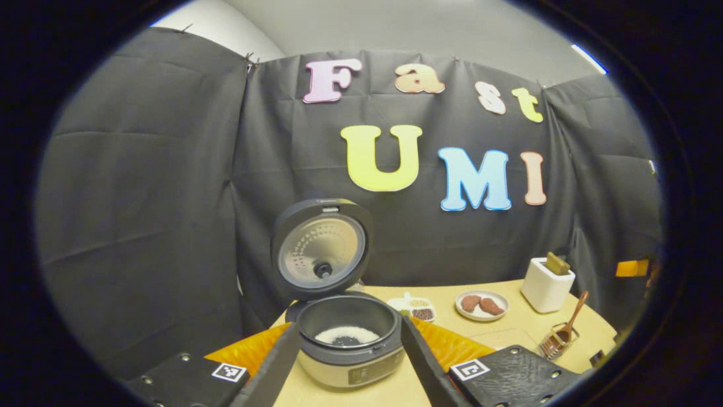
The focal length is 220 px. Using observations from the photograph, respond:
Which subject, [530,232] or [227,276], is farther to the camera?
[530,232]

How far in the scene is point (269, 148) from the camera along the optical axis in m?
0.910

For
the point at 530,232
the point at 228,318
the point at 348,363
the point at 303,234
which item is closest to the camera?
the point at 348,363

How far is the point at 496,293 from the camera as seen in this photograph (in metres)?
0.673

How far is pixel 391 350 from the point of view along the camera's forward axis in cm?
29.3

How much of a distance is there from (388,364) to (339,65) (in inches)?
55.13

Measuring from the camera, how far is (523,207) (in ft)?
2.788

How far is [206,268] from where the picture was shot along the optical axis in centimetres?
65.8

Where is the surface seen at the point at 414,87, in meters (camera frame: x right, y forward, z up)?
(0.278, 0.912, 0.682)

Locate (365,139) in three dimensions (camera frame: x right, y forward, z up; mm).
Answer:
(22, 930, 333)

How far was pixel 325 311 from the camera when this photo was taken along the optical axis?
0.464 metres

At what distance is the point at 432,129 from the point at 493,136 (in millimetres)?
328

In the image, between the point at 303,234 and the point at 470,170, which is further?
the point at 470,170

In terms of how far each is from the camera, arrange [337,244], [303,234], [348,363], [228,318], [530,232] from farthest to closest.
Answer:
[530,232]
[228,318]
[337,244]
[303,234]
[348,363]

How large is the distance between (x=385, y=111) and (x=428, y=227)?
0.644m

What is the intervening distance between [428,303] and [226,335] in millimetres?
904

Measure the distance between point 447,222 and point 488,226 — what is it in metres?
0.223

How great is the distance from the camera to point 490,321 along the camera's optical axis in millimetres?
515

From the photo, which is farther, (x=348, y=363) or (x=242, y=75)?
(x=242, y=75)

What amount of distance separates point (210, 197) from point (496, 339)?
4.009ft

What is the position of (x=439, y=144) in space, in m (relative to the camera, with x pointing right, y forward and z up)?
(0.360, 0.904, 0.313)

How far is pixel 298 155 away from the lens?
0.928 m

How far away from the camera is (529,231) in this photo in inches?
33.30
